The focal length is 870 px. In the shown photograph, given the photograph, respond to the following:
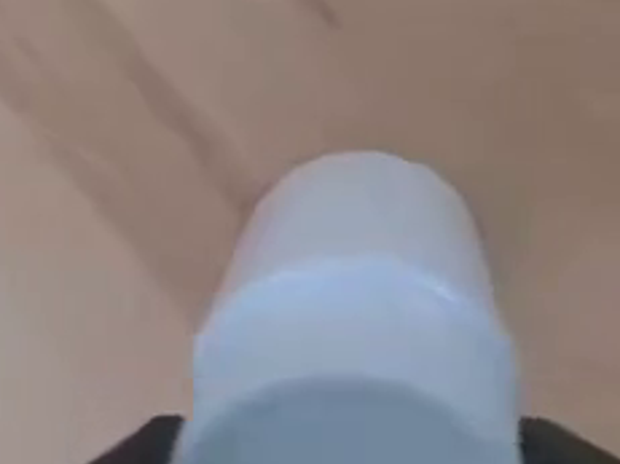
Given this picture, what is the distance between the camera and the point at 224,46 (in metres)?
0.145

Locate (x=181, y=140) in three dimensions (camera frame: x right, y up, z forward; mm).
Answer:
(-22, 16, 152)

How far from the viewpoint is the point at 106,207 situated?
0.521 ft

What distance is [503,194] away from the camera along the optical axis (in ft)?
0.484

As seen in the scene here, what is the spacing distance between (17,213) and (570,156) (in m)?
0.098

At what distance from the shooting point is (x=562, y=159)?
14.4cm

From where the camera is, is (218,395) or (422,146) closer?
(218,395)

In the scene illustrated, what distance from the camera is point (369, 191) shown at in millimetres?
126

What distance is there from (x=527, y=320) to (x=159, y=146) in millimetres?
72

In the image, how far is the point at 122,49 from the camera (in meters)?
0.148

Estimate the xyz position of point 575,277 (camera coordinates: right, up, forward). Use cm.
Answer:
(4.6, -0.8, 15.1)

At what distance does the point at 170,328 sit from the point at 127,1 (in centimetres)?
6.0

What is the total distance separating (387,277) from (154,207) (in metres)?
0.074

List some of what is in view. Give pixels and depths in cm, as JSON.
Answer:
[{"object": "small white plastic pill bottle", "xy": [352, 425], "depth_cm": 8.1}]

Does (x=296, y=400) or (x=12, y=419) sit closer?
(x=296, y=400)

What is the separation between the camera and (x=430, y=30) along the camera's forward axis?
0.140m

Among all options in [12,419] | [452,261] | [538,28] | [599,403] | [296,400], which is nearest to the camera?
[296,400]

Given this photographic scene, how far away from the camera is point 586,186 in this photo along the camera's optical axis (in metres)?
0.145
